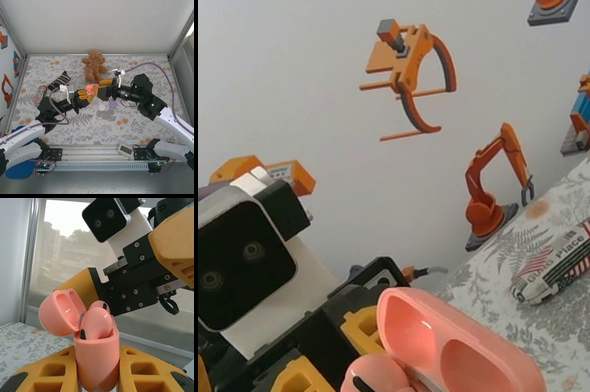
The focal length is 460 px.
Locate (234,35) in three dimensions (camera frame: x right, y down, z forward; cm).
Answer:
(-21.1, -21.3, 62.2)

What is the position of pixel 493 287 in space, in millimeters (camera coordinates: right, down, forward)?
(144, 132, 656)

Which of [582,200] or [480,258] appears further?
[480,258]

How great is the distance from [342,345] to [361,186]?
1.792ft

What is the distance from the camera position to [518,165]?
2.657 ft

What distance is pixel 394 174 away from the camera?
74.6cm

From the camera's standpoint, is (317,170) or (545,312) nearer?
(545,312)

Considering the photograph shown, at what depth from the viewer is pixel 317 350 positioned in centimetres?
19.2

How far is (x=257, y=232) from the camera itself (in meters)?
0.178

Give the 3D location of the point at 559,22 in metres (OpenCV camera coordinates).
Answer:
(0.274, -0.287, 0.756)

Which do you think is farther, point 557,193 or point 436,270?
point 436,270

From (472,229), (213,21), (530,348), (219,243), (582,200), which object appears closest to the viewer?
(219,243)

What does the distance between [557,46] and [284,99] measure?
1.503 feet

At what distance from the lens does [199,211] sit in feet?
0.578

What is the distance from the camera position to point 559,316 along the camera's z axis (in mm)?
547

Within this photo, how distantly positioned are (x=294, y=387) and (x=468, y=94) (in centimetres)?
64.6

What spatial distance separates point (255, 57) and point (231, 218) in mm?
523

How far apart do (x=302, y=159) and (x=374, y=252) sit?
7.82 inches

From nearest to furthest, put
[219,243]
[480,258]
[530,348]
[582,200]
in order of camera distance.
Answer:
[219,243] → [530,348] → [582,200] → [480,258]

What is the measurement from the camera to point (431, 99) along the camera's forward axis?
729 millimetres

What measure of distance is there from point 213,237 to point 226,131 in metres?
0.523

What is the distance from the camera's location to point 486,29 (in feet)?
2.370

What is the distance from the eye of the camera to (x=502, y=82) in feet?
2.482
